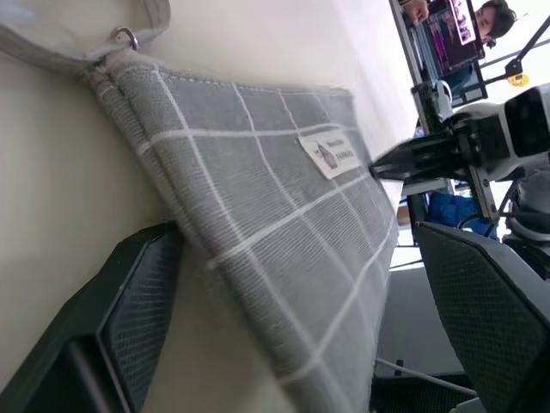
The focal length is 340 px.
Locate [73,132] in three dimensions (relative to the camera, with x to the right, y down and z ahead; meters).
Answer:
(-0.051, -0.019, 0.086)

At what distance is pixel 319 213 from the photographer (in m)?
0.141

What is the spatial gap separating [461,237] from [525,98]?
0.200 m

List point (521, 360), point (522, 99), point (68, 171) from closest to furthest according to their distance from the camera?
1. point (521, 360)
2. point (68, 171)
3. point (522, 99)

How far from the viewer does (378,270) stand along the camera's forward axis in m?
0.170

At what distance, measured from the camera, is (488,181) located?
246 millimetres

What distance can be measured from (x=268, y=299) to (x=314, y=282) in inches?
1.06

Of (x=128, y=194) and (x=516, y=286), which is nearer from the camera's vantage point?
(x=516, y=286)

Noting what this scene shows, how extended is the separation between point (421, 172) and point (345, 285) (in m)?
0.162

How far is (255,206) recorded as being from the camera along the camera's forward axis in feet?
0.335

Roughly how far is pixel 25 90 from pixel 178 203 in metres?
0.044

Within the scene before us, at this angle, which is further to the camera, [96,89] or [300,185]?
[300,185]

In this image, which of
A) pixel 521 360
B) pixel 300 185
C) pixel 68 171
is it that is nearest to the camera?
pixel 521 360

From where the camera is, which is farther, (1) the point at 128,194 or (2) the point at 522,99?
(2) the point at 522,99

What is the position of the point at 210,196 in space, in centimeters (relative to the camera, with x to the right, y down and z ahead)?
(-1.7, -0.3, 8.9)

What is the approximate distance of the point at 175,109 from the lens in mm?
93

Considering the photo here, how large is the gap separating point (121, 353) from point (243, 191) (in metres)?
0.055

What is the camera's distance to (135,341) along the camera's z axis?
6.6 cm

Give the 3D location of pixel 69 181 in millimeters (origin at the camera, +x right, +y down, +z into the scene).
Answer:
(-51, -6, 83)

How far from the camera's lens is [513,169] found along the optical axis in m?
0.243

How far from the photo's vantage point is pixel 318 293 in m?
0.106

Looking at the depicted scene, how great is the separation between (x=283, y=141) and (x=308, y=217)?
0.038m

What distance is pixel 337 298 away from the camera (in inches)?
4.56
